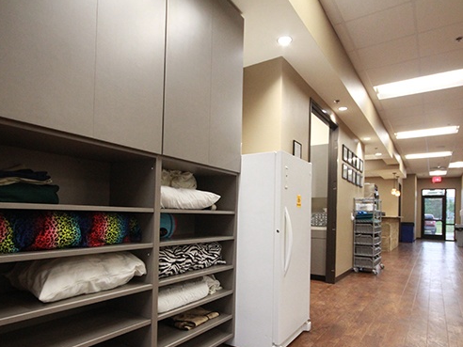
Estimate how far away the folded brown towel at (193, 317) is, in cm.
226.0
